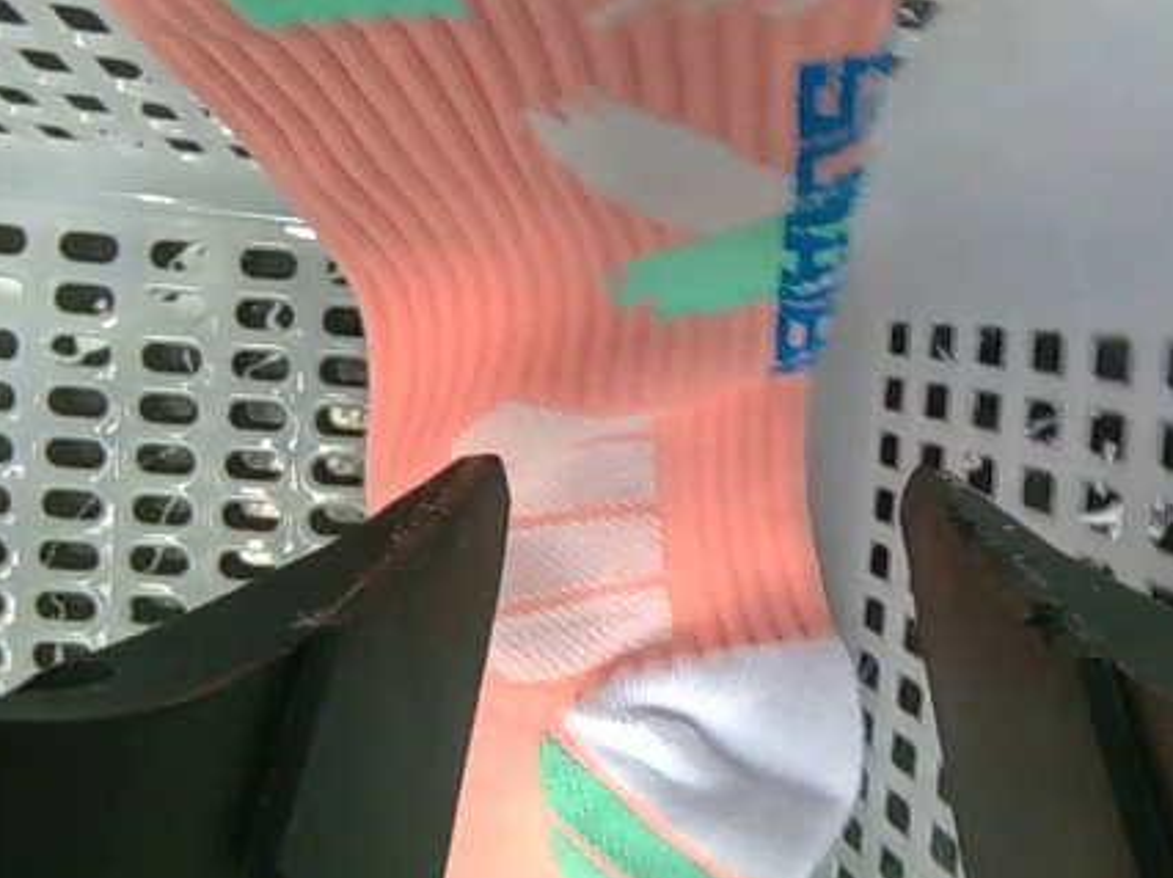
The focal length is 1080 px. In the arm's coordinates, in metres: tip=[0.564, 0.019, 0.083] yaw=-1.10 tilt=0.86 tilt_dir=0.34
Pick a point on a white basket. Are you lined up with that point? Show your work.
White basket: at (1127, 240)
Where the gripper would land if lowered vertically: (674, 464)
Error right in the image ≈ 0.051 m
Error up in the image ≈ 0.036 m
Image right, in the arm's axes = (cos(yaw), sin(yaw)) = (cos(-1.10), sin(-1.10)) = (0.454, -0.891)
Image up, in the arm's axes = (-sin(yaw), cos(yaw)) = (0.891, 0.454)
Move = error right × image right + error up × image up = 0.051 × (0.454, -0.891) + 0.036 × (0.891, 0.454) = (0.055, -0.029) m
Goal = tip + move = (0.564, 0.019) + (0.055, -0.029) = (0.619, -0.010) m
Distance to move = √(0.055² + (-0.029)²) = 0.062 m
Lined up (within 0.02 m)? 0.062 ≥ 0.02, so no
